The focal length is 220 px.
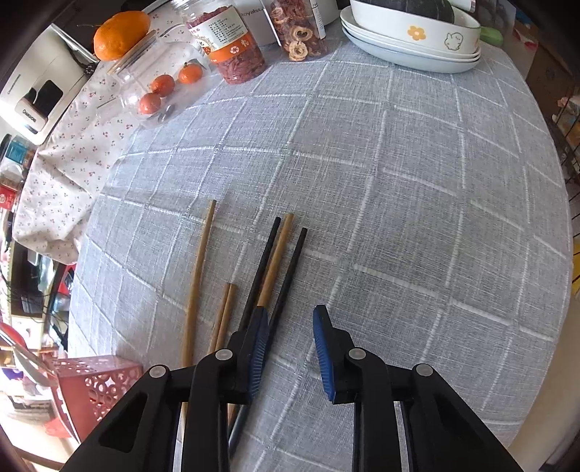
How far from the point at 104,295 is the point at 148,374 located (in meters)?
0.227

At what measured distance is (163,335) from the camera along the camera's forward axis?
0.542ft

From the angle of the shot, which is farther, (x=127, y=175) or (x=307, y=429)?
(x=127, y=175)

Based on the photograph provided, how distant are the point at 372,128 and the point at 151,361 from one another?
0.283 metres

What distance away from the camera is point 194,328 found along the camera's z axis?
15.7 cm

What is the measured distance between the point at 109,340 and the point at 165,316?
124 millimetres

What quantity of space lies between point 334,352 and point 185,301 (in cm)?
13.1

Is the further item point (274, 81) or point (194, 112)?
point (194, 112)

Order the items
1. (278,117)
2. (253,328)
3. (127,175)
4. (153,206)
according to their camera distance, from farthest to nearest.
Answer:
(127,175), (153,206), (278,117), (253,328)

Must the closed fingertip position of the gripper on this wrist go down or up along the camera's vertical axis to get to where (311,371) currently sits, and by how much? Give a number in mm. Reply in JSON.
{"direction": "down", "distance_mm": 37}

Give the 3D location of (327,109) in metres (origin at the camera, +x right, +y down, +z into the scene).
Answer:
(0.031, -0.127, 0.162)

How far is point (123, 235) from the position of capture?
208mm

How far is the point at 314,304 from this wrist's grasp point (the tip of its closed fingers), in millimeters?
16

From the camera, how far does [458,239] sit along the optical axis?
117 mm

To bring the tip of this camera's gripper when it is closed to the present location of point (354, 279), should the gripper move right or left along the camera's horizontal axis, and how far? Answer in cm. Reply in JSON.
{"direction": "right", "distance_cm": 3.7}

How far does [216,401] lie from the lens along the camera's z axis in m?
0.054

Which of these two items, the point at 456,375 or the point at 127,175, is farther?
the point at 127,175

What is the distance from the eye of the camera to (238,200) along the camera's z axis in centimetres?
16.7

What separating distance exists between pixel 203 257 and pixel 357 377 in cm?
14.1

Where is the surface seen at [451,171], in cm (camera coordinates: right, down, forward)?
(11.7, -6.1, 12.5)

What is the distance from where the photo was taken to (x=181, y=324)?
0.531ft

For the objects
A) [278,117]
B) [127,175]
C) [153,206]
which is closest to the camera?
[278,117]

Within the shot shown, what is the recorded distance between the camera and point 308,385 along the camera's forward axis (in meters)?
0.126

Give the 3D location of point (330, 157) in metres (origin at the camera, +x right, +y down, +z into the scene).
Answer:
(0.029, -0.073, 0.153)

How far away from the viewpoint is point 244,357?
0.254 feet

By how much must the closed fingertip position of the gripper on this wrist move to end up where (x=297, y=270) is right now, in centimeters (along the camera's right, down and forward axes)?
(0.3, -2.7, 1.5)

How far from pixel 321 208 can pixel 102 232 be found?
294 mm
